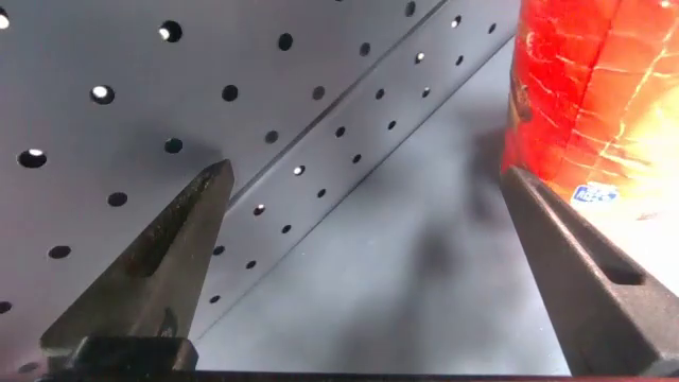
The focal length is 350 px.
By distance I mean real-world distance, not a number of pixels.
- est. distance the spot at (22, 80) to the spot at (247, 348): 14.1 centimetres
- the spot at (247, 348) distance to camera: 17.6 centimetres
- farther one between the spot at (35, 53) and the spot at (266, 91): the spot at (266, 91)
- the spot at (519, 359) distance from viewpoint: 14.0 centimetres
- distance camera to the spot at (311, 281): 18.1 centimetres
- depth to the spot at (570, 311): 8.9 centimetres
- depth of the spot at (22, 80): 8.3 centimetres
